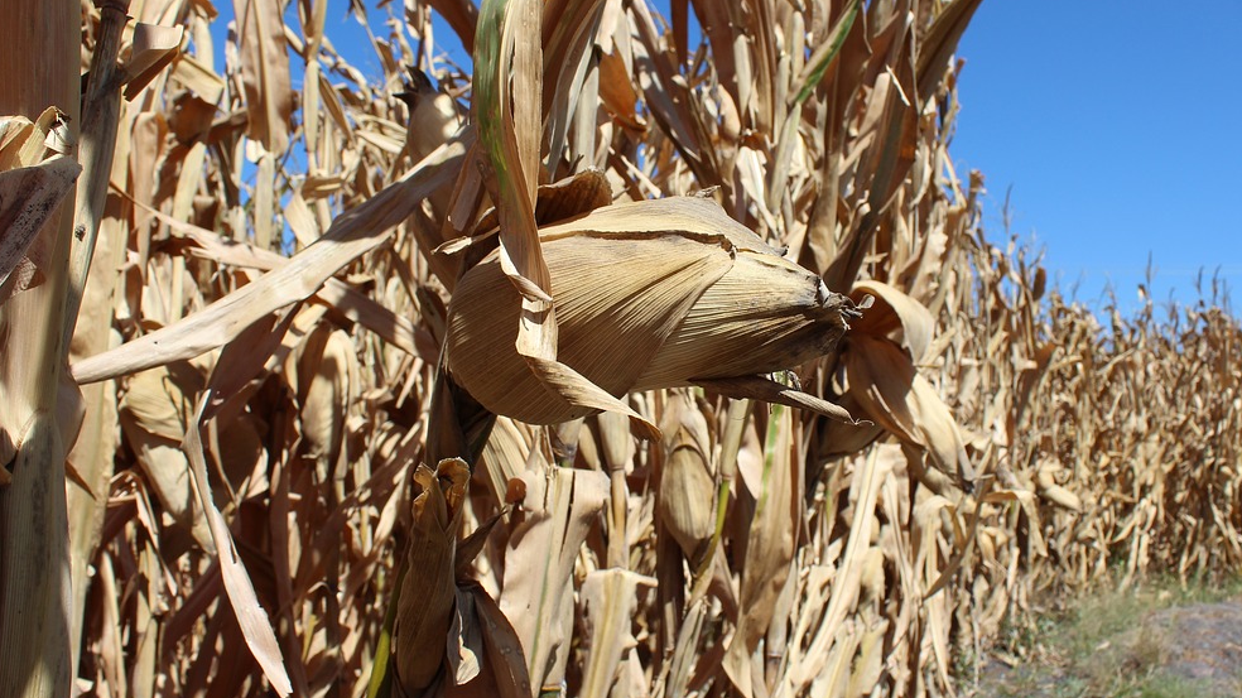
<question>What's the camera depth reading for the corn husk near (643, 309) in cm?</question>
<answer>Approximately 55.6 centimeters</answer>
